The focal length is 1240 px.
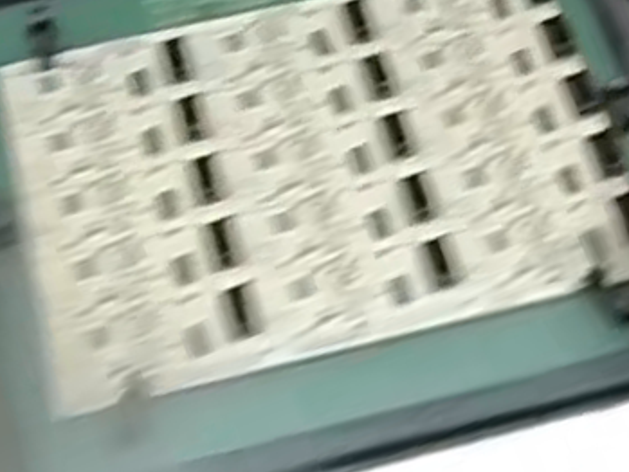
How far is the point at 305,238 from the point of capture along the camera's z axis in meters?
0.40

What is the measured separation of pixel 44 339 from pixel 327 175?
0.10 m

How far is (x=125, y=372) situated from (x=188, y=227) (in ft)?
0.17

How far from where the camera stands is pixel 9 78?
424 millimetres

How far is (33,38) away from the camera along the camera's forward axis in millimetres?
429

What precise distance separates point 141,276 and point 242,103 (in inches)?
2.83

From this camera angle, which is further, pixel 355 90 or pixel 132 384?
pixel 355 90

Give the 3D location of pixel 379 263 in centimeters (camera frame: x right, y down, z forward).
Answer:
(2.1, 0.9, 39.7)

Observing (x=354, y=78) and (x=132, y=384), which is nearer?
(x=132, y=384)

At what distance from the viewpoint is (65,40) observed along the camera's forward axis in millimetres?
433

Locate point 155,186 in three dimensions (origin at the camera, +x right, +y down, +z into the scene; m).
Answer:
(-0.052, -0.016, 0.408)

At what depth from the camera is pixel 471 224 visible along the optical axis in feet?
1.32

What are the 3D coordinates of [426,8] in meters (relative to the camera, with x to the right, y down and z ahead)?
(0.040, -0.081, 0.438)

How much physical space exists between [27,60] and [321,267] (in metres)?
0.13

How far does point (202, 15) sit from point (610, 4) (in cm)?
14.5

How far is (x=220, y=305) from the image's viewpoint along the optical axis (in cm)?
38.5

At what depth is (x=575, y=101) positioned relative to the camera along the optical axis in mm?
423

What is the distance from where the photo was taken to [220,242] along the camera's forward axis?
39.9 centimetres

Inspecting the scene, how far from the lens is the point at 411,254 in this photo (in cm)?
39.7

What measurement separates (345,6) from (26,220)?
134 mm
